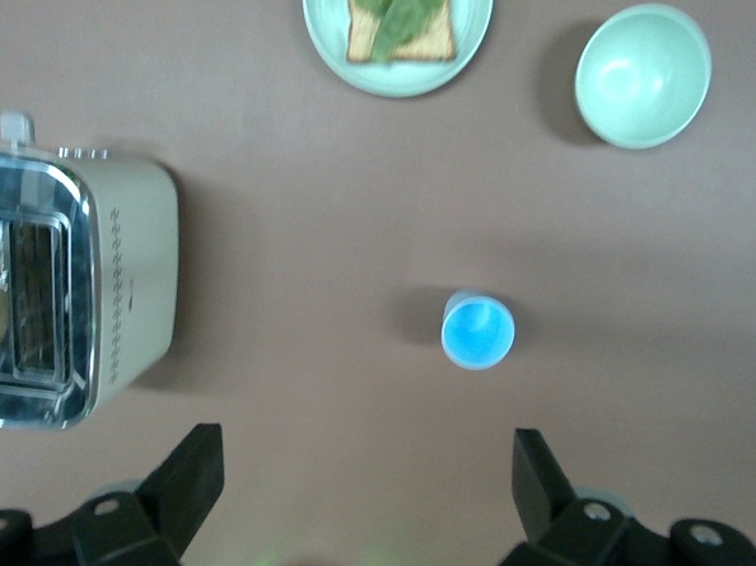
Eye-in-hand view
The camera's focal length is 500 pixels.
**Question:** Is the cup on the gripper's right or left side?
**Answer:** right

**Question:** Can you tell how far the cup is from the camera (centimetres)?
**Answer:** about 59.4 cm

